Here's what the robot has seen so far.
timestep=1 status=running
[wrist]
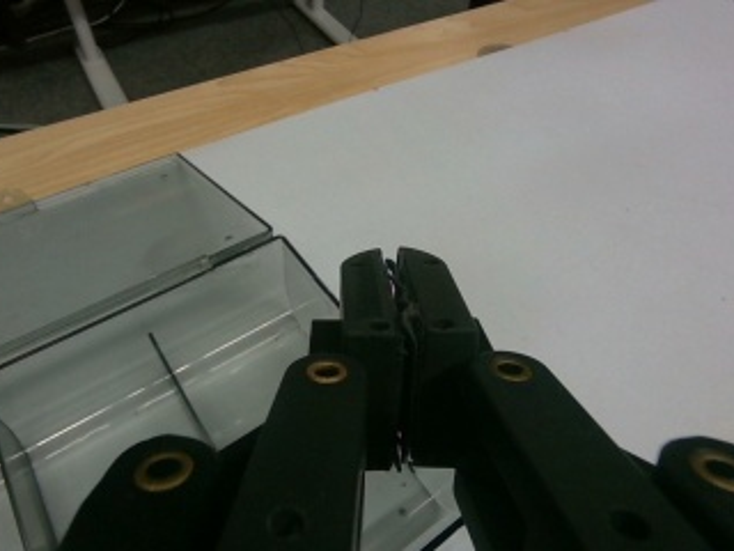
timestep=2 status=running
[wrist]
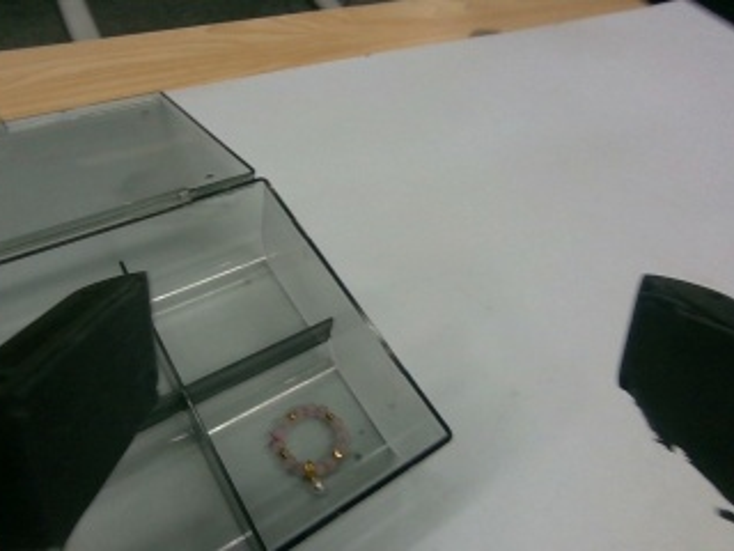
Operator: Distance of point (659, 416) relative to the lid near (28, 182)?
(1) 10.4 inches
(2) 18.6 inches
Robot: 1
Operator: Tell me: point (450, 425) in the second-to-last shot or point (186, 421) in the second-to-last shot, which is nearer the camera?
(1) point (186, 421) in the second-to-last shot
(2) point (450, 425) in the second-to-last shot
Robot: 2
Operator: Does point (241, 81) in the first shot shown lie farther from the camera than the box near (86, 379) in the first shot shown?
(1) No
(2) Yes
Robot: 2
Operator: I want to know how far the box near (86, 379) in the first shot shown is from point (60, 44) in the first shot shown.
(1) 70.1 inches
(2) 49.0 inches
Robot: 1
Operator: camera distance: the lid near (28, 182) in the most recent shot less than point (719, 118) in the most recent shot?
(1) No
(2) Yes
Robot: 2
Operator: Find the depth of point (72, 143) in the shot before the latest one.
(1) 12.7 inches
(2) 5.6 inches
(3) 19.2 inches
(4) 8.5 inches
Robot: 1
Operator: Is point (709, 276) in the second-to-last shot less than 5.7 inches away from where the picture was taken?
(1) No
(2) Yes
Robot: 1
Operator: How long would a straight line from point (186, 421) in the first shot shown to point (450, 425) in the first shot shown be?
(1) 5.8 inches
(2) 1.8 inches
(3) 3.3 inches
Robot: 1
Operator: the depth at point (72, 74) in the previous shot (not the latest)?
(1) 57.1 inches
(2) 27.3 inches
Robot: 1
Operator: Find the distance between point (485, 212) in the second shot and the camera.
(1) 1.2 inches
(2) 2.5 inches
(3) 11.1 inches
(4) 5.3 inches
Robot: 3
